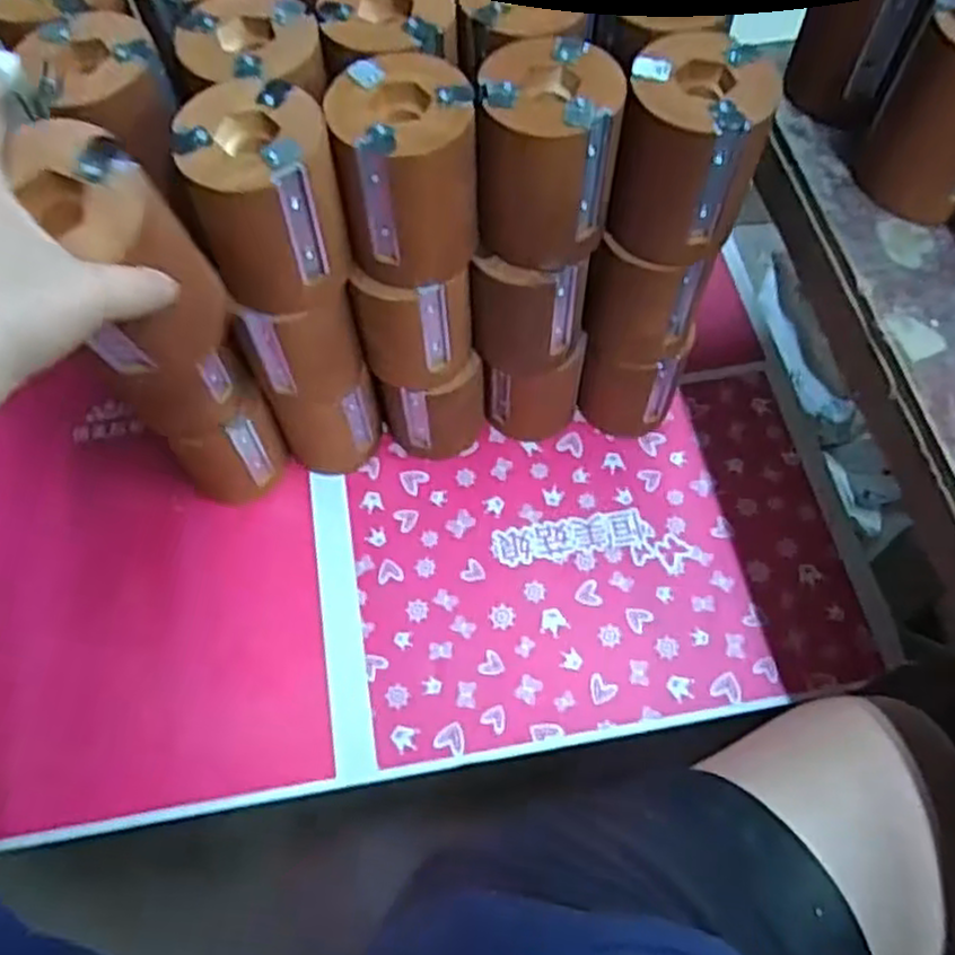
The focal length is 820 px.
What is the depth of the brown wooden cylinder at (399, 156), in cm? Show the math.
Endpoints: (389, 54), (435, 284)
Physical size ≈ 13.5 cm
Size in pixels = √((435 − 389)² + (284 − 54)²) = 235 px
Distance from the camera = focal length × physical size / size in pixels = 820 × 13.5 / 235 = 47.1 cm
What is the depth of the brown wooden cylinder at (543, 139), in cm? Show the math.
Endpoints: (552, 37), (552, 269)
Physical size ≈ 13.5 cm
Size in pixels = 269 − 37 = 232 px
Distance from the camera = focal length × physical size / size in pixels = 820 × 13.5 / 232 = 47.7 cm
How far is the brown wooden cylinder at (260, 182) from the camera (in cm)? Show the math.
Endpoints: (228, 80), (304, 310)
Physical size ≈ 13.9 cm
Size in pixels = √((304 − 228)² + (310 − 80)²) = 242 px
Distance from the camera = focal length × physical size / size in pixels = 820 × 13.9 / 242 = 47.1 cm
